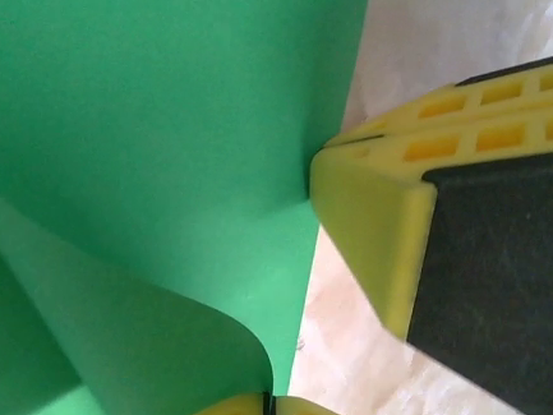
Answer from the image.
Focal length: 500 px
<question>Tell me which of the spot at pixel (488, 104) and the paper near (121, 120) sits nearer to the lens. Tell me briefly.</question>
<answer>The paper near (121, 120) is nearer the lens.</answer>
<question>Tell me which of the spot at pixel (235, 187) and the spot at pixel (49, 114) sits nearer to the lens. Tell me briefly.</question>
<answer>The spot at pixel (49, 114) is nearer the lens.</answer>
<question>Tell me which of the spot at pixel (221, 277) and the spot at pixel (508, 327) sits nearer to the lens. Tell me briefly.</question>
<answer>The spot at pixel (508, 327) is nearer the lens.</answer>
